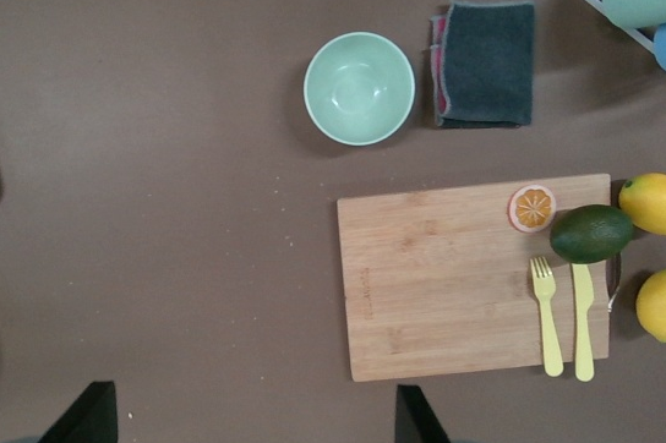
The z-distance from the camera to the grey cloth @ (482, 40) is 0.54 meters.
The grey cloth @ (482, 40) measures 0.12 meters across.
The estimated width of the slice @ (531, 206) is 0.06 meters.
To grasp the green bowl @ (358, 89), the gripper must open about 0.12 meters.
